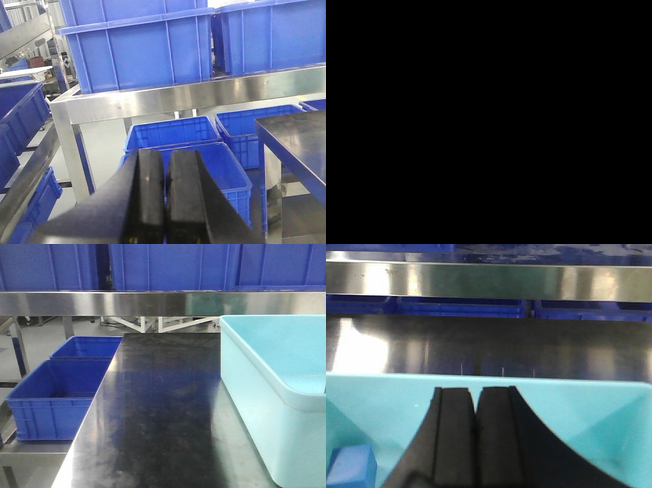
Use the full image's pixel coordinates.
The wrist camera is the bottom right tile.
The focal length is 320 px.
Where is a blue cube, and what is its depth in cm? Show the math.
Pixel: (351, 467)
Edge pixels: (329, 466), (377, 466)
Size in pixels = 377 - 329 = 48 px
Real size ≈ 4.5 cm
Depth = focal length × real size / size in pixels = 320 × 4.5 / 48 = 30.0 cm
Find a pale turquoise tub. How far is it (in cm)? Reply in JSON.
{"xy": [351, 387], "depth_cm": 29.8}
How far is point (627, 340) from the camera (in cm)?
48.6
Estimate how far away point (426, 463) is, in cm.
7.4
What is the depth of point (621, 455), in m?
0.318
